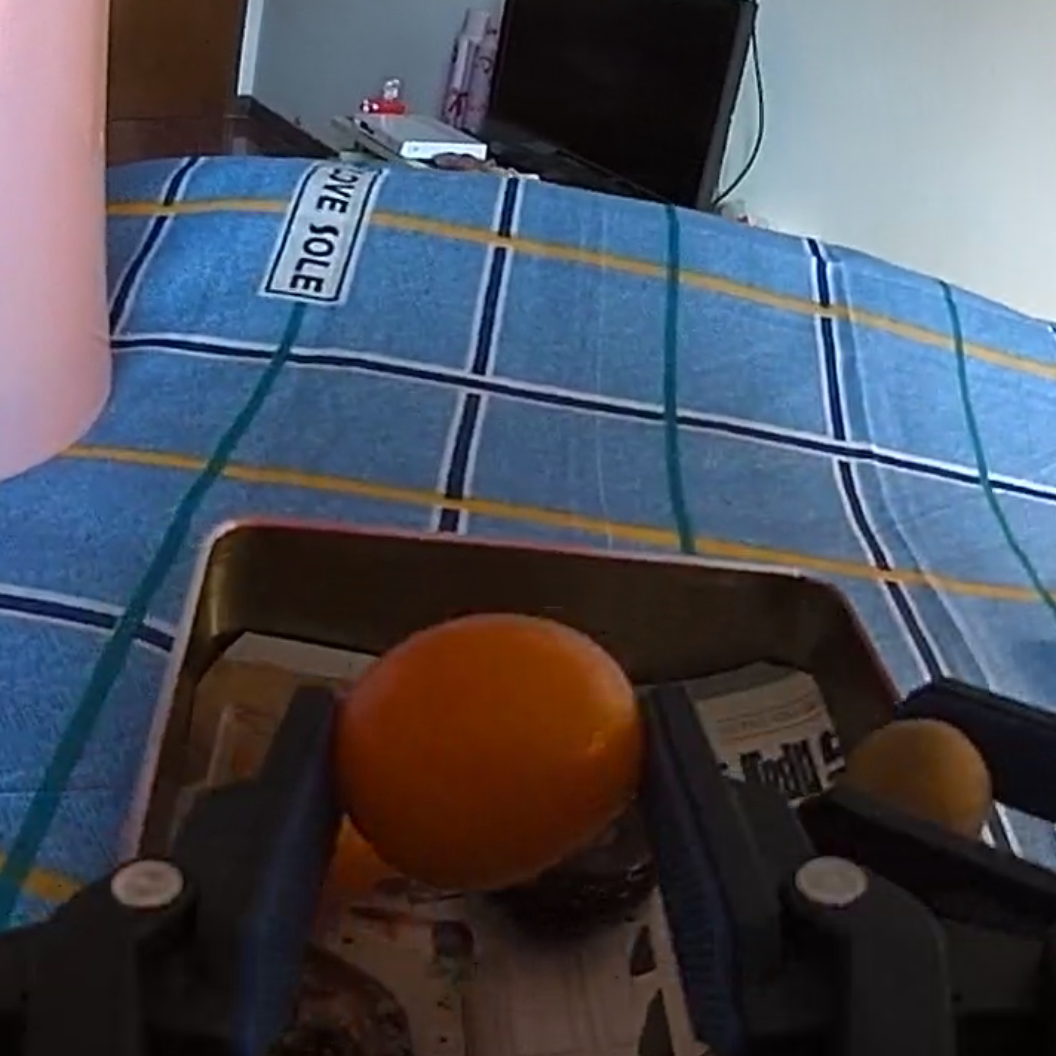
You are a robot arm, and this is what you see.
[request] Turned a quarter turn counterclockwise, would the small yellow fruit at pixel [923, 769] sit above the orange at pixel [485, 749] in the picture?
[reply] yes
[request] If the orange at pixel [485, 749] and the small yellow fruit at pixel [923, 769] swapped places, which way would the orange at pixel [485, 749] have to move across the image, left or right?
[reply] right
